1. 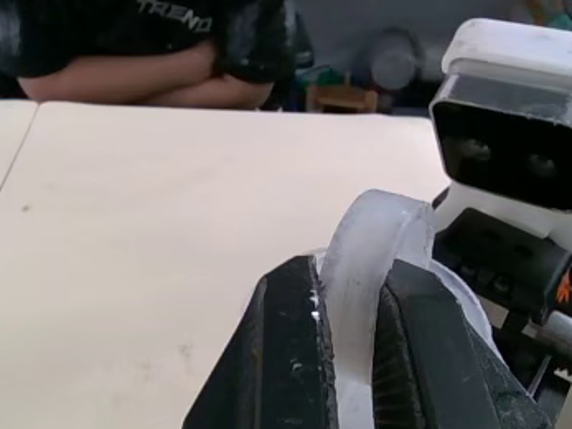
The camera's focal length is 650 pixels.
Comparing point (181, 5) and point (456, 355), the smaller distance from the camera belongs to point (456, 355).
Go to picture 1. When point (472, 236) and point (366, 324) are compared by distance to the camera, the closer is point (366, 324).
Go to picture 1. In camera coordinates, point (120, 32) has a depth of 89.7 cm.
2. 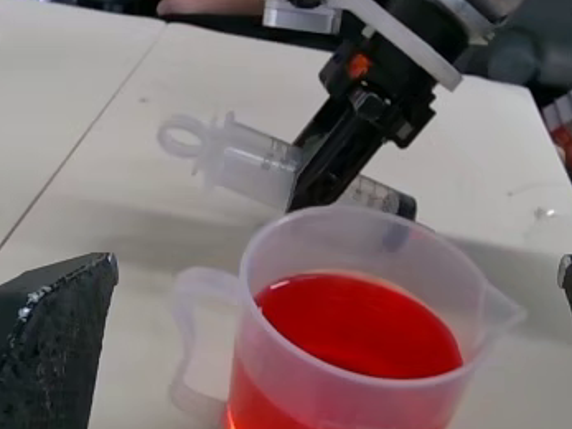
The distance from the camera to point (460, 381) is 21.0 cm.
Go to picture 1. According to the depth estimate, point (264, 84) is 94.1 cm from the camera.
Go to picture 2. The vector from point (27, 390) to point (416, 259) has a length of 20.7 cm.
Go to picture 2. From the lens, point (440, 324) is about 24.8 cm away.
